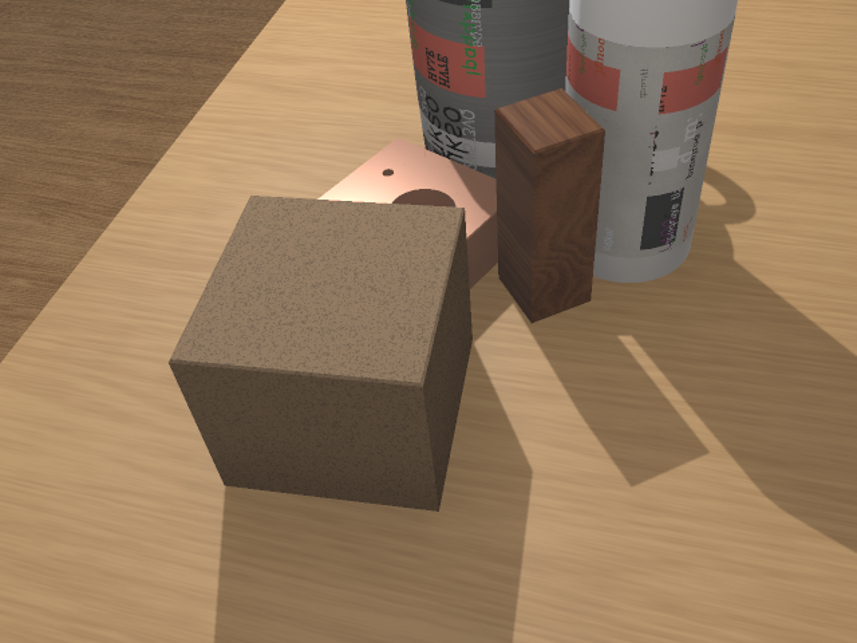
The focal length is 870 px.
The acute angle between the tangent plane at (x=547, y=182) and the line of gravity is 0°.
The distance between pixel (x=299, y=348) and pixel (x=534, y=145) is 111 millimeters.
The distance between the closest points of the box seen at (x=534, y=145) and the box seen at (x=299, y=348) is 26 millimeters.
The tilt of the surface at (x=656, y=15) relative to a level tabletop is 90°.
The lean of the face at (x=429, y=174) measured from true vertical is 90°.
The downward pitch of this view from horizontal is 47°.
